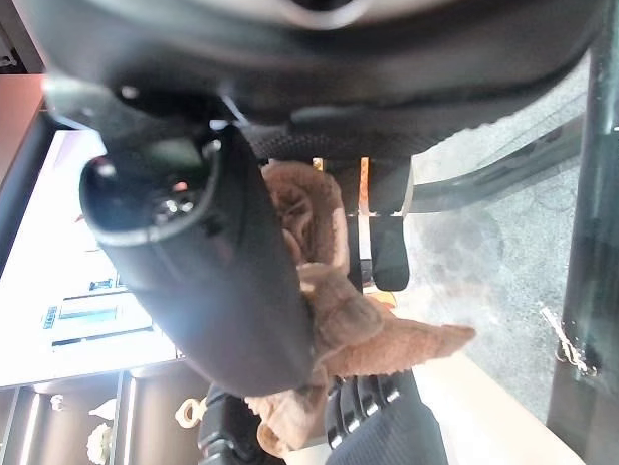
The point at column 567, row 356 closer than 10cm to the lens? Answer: Nope
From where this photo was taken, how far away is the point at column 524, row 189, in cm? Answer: 64.9cm, roughly.
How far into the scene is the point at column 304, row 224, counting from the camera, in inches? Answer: 3.9in, roughly.
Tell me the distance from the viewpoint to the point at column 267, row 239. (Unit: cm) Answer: I'd say 6.7cm.
